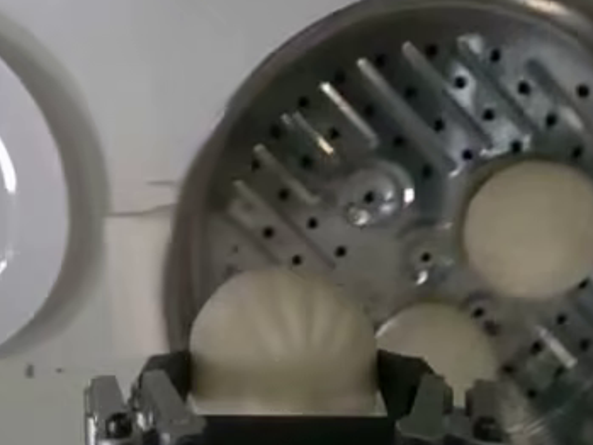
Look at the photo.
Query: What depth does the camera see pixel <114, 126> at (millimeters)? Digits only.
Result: 455
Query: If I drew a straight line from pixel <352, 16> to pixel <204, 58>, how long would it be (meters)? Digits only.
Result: 0.224
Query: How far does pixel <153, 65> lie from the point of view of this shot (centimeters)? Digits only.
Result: 44.3
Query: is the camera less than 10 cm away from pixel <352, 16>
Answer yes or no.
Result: No.
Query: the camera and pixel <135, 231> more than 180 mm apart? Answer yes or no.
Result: Yes.
